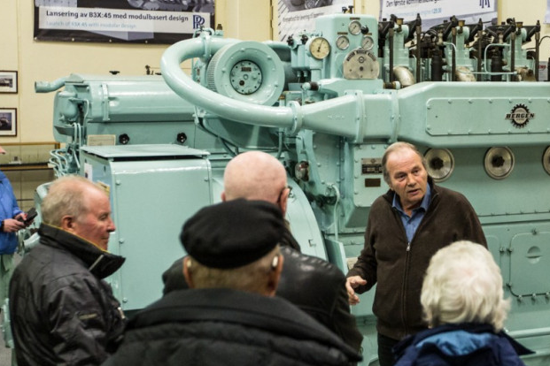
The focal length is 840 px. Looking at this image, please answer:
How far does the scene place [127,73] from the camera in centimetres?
1187

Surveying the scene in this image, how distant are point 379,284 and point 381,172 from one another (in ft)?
2.70

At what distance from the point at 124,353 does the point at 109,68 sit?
10.5 meters

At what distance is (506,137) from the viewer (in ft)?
14.0

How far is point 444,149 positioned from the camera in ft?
14.0

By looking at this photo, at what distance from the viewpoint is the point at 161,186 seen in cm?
419

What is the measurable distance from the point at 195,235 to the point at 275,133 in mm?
3332

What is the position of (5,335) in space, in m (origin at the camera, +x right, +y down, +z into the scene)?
(-1.25, 0.71, 4.15)

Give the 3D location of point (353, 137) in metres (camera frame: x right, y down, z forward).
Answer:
(0.40, -0.23, 4.20)

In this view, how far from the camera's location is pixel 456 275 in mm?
1889

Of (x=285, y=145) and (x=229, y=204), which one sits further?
(x=285, y=145)

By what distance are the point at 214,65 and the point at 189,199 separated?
920 millimetres

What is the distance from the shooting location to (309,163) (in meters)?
4.37

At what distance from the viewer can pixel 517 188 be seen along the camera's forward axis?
4.42 m

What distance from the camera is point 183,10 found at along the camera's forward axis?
1213 centimetres

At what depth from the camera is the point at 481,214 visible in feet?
14.3

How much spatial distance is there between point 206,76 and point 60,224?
7.72ft

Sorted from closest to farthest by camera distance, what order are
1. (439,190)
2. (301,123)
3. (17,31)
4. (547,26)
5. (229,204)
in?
(229,204)
(439,190)
(301,123)
(547,26)
(17,31)

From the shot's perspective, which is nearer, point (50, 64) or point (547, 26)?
point (547, 26)

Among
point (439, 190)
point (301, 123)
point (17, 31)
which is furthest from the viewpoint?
point (17, 31)

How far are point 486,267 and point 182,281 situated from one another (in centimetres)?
78

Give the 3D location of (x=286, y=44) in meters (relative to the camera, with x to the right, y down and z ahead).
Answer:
(0.07, -0.84, 5.11)

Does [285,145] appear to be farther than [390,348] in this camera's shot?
Yes
